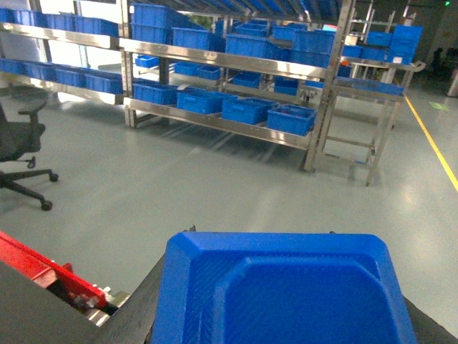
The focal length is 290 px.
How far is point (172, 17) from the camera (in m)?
2.554
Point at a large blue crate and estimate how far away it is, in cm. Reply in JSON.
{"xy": [253, 288], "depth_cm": 6.0}
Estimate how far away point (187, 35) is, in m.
2.403
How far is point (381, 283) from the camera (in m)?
0.062
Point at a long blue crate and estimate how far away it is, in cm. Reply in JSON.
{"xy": [193, 39], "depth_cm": 239.2}
